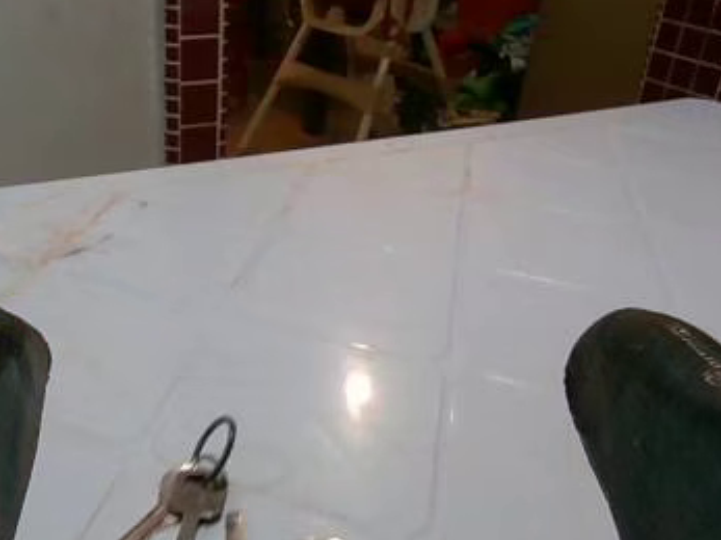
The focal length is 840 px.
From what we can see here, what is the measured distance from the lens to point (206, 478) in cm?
29.8

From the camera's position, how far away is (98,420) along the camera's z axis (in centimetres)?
32.4

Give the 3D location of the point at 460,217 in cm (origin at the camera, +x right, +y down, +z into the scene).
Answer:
(6.2, -3.5, 55.9)

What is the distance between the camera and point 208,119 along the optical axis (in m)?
0.972

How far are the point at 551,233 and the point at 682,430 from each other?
470 mm

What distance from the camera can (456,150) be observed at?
69.7 cm

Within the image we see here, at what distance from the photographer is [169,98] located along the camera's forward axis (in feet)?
3.100

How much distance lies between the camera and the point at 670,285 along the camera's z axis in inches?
19.26

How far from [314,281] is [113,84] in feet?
1.895

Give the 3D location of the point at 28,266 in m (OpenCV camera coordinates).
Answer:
(-0.183, -0.002, 0.440)

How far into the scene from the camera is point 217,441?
1.050ft

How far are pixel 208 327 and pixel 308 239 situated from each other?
0.120 metres

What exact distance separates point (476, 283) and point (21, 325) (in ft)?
1.284

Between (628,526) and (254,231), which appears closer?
(628,526)

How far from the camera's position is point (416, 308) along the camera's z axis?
43.7cm

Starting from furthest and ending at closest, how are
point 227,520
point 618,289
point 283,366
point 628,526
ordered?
point 618,289
point 283,366
point 227,520
point 628,526

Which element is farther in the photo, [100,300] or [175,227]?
[175,227]

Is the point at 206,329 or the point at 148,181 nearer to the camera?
the point at 206,329

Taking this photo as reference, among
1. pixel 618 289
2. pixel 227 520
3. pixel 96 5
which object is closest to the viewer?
pixel 227 520

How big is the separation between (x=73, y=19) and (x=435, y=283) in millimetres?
610

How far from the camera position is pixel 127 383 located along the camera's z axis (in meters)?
0.351

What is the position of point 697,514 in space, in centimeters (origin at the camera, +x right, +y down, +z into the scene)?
(3.1, 2.3, 8.2)

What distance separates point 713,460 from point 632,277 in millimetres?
431
